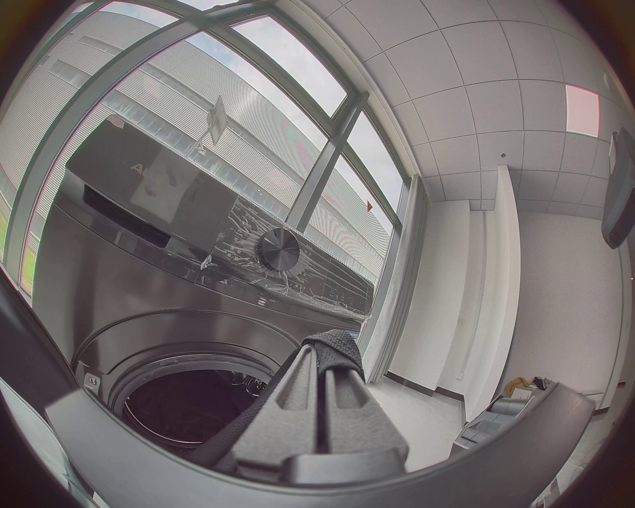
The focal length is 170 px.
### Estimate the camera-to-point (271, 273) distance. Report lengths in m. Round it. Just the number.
0.2

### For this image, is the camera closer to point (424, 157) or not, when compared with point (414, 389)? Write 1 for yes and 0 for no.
0

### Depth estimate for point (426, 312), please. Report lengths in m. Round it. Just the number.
2.0

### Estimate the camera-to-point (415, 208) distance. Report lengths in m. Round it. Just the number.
2.1

